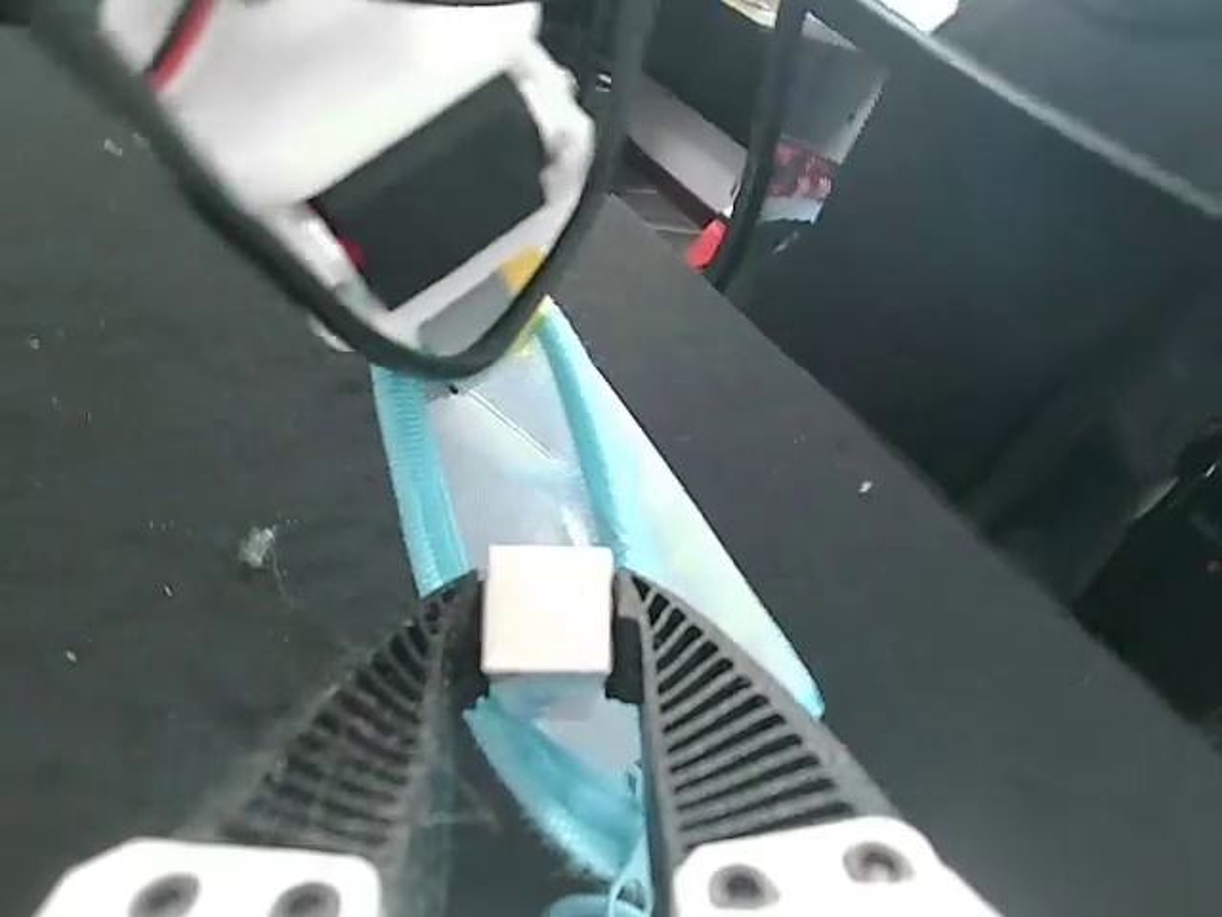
For a 0.8 cm opening, is the small white block located at [545, 593] narrow enough? (yes/no)

No.

